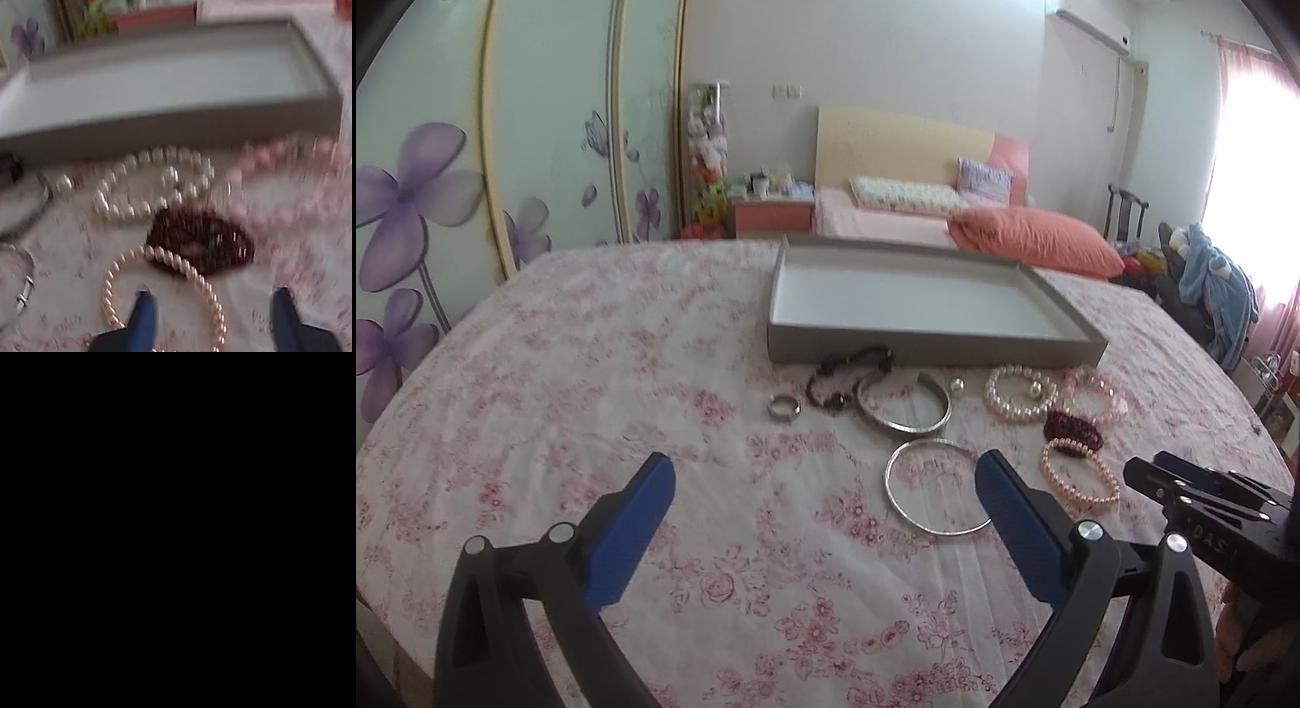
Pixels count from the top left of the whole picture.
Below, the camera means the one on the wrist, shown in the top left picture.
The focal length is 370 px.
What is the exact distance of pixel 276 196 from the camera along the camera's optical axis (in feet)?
0.677

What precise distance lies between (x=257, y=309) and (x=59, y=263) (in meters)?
0.110

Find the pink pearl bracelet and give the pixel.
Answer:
(164,303)

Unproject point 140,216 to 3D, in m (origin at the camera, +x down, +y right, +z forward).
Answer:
(0.022, -0.020, 0.210)

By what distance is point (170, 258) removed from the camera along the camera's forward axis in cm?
17.8

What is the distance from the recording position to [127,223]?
0.212 meters

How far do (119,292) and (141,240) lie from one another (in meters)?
0.034

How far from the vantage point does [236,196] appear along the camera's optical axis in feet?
0.698

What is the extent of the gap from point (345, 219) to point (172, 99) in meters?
0.186

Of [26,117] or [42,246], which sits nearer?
[42,246]

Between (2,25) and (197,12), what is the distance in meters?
0.965

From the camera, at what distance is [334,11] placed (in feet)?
4.682

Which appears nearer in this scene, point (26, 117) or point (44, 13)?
point (26, 117)

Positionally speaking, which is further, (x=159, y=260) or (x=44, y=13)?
(x=44, y=13)

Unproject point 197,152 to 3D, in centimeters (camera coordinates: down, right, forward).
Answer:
(-1.6, 1.4, 25.2)

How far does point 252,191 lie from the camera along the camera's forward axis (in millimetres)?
213

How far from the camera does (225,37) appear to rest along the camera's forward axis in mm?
395

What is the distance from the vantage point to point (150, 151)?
25.6 cm
